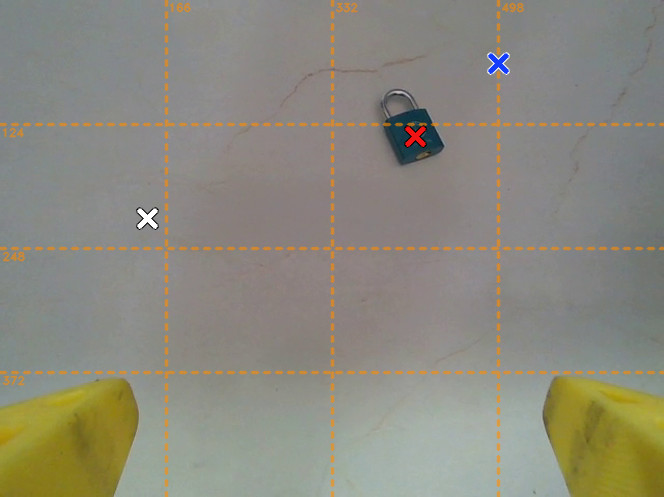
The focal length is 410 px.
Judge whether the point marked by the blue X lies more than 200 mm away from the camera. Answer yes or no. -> Yes
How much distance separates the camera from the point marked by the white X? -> Close to 198 mm.
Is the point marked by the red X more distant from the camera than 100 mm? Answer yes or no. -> Yes
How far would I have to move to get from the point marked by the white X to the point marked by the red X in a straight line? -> It comes to 141 mm.
